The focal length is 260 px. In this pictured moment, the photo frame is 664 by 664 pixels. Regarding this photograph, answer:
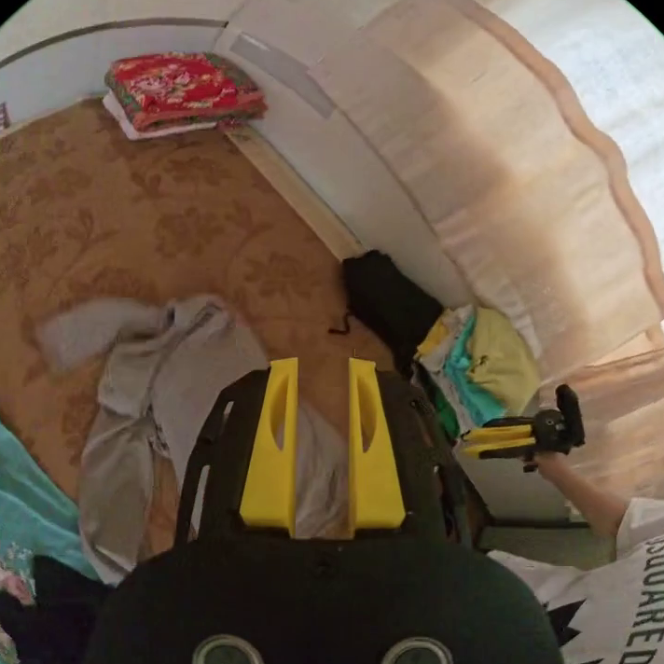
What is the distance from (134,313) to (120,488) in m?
0.391

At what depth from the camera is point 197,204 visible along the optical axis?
2.389 feet

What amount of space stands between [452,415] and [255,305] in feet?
2.458

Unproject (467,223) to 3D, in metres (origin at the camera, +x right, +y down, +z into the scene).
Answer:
(0.457, -0.380, 0.794)

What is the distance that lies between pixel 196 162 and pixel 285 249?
49.0cm

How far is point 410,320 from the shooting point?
0.904 metres

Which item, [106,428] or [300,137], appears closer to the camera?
[106,428]

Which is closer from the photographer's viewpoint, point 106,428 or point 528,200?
point 106,428

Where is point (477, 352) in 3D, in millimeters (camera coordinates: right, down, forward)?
(454, 56, 743)

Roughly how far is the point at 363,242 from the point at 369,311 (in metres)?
0.344

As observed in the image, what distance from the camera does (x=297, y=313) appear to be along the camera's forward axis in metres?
0.782

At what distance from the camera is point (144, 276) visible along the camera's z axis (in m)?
0.574

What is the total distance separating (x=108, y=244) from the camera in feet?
1.771

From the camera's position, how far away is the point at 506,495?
4.387 feet

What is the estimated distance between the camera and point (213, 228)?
731 millimetres

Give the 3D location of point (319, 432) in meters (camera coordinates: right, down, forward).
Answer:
(-0.034, 0.267, 0.668)

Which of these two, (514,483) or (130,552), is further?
(514,483)

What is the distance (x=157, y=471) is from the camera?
1.446 feet

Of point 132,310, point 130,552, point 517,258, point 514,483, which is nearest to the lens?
point 130,552

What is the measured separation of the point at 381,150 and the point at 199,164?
0.651 m

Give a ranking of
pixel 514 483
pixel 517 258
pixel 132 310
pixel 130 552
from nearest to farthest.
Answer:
pixel 130 552 < pixel 132 310 < pixel 517 258 < pixel 514 483

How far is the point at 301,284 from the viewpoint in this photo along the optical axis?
83.0cm

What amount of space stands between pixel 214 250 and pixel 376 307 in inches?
20.94
